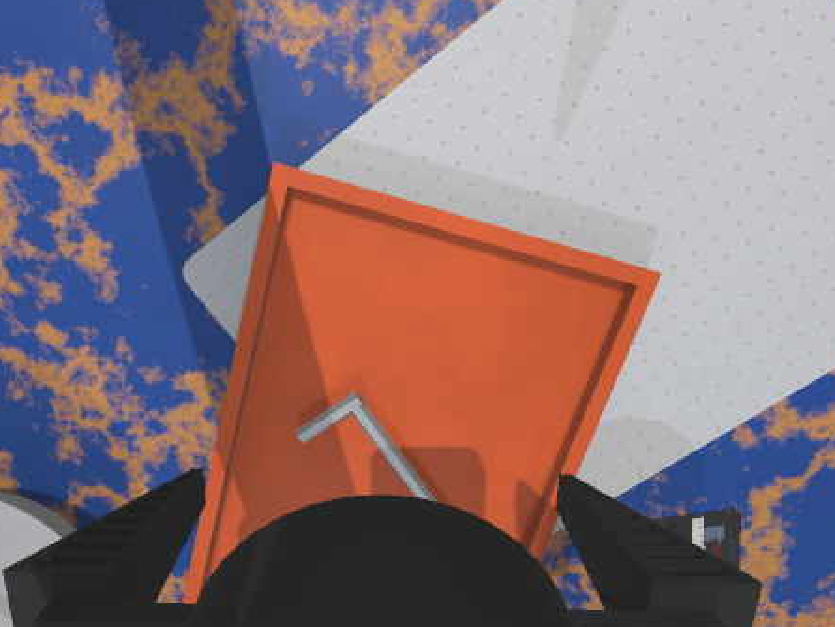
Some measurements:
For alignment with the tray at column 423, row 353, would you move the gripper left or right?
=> Right
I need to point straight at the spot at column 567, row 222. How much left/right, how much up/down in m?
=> Right: 0.075 meters; up: 0.076 meters
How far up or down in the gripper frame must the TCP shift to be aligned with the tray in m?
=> Up: 0.021 meters
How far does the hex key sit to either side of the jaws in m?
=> Left: 0.003 meters
